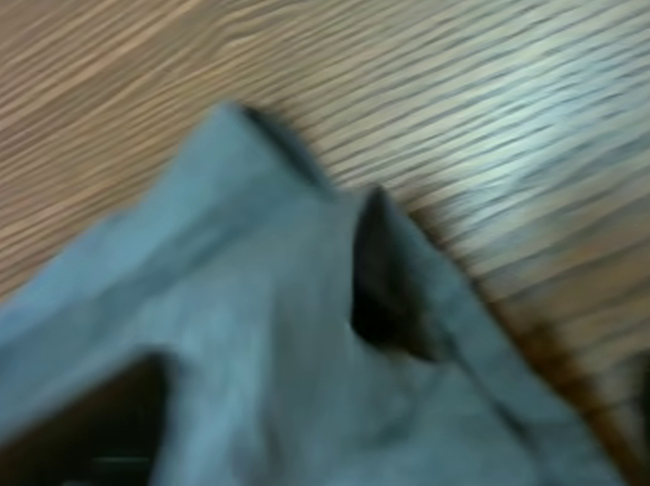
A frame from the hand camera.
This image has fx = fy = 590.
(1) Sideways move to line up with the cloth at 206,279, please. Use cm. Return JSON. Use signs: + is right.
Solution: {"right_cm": -7.0}
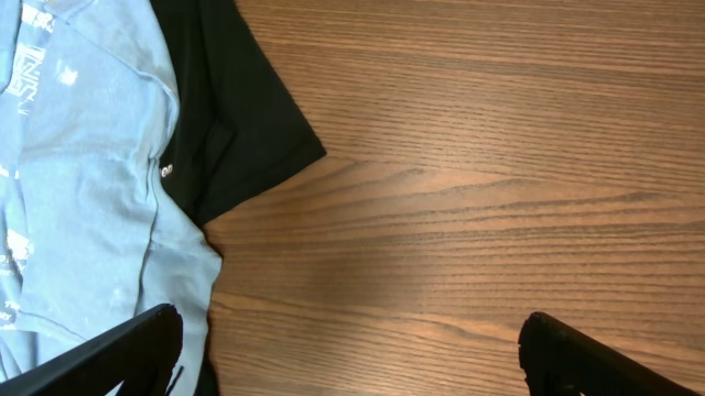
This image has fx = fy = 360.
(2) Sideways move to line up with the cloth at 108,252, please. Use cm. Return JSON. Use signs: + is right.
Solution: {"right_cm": -18.3}
